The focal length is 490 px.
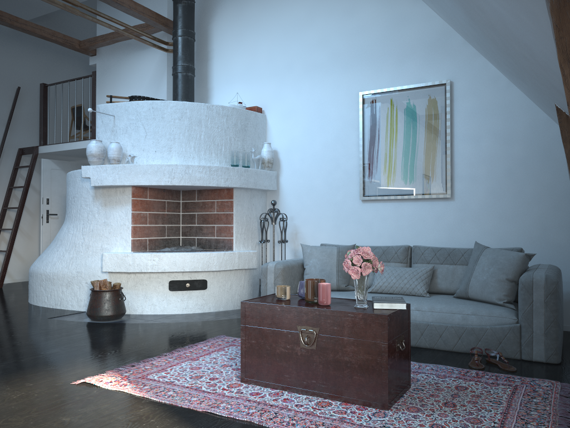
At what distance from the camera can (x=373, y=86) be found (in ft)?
17.7

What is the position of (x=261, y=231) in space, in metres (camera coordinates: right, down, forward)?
(-0.26, 0.20, 5.52)

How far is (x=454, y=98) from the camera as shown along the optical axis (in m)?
4.97

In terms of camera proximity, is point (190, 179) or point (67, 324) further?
point (190, 179)

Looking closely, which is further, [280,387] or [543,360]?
[543,360]

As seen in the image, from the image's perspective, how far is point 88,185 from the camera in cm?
559

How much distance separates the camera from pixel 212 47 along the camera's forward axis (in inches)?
257

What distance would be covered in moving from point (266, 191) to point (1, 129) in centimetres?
495

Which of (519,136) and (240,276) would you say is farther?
(240,276)

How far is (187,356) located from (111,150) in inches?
104

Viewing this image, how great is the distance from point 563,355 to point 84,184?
4957 millimetres

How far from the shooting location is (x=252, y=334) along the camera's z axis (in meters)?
2.94

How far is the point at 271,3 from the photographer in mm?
6073

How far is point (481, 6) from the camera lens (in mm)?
3083

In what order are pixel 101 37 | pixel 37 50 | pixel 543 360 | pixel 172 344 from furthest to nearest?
1. pixel 37 50
2. pixel 101 37
3. pixel 172 344
4. pixel 543 360

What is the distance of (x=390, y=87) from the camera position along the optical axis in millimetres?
5300

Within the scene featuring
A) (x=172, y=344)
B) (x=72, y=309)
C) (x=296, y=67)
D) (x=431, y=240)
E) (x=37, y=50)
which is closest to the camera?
(x=172, y=344)

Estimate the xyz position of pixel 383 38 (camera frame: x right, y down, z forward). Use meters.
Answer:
(1.07, -1.90, 5.35)

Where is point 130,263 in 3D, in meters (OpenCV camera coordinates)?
(-1.63, 0.52, 5.20)

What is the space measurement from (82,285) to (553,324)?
15.0 ft

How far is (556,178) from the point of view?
4.51m

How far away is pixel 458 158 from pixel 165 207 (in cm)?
327

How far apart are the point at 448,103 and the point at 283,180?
6.76 ft
